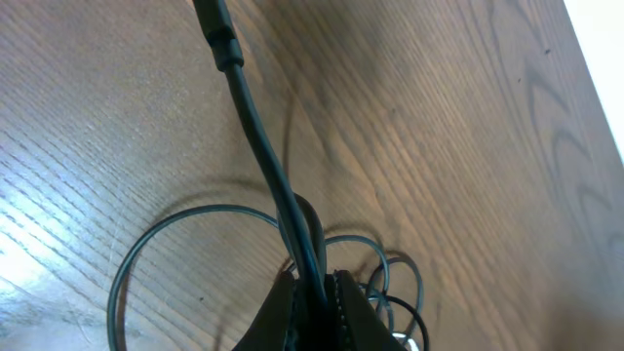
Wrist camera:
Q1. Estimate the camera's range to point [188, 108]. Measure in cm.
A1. Around 20.9 centimeters.

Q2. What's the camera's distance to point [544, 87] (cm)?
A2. 37.3 centimeters or so.

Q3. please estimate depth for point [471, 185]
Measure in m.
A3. The camera is 0.338 meters from point [471, 185].

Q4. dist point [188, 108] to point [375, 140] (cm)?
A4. Close to 15.3 centimeters.

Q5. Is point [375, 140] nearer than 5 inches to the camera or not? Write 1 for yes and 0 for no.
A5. 0

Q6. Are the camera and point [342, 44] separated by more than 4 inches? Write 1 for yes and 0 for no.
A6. 1

